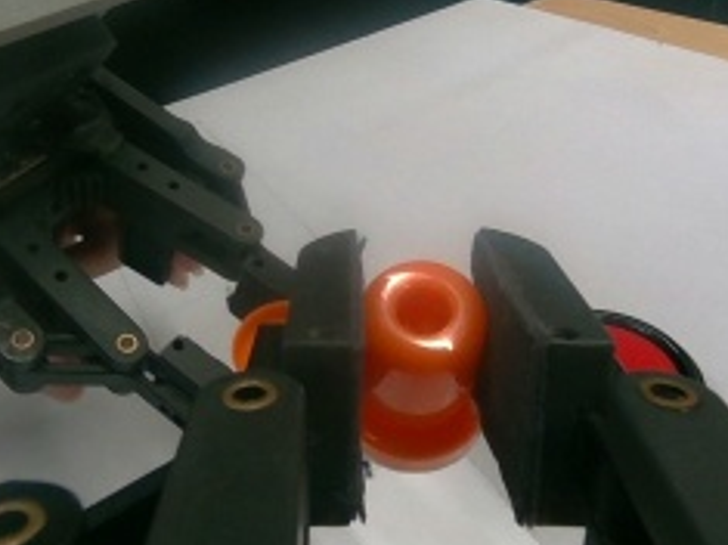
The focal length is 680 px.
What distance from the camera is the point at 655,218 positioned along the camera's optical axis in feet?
1.019

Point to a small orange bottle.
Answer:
(419,360)

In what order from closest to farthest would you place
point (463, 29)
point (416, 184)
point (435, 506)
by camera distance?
1. point (435, 506)
2. point (416, 184)
3. point (463, 29)

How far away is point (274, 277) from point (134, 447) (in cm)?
10.8

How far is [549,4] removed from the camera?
60.9 cm

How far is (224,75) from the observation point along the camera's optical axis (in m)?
0.566

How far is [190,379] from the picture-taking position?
155 mm

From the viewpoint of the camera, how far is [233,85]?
517 mm

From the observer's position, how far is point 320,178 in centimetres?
38.8

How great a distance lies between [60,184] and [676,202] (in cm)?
26.7

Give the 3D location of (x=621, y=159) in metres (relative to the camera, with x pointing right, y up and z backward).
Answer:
(0.136, 0.060, -0.355)

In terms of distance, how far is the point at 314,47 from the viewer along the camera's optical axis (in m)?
0.633

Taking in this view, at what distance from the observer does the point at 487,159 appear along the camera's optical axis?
14.80 inches

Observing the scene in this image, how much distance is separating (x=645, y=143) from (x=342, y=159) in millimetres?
170

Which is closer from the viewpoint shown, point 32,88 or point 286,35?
point 32,88

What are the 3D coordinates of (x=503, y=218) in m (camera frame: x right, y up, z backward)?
(0.068, 0.027, -0.330)

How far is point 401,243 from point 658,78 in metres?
0.221
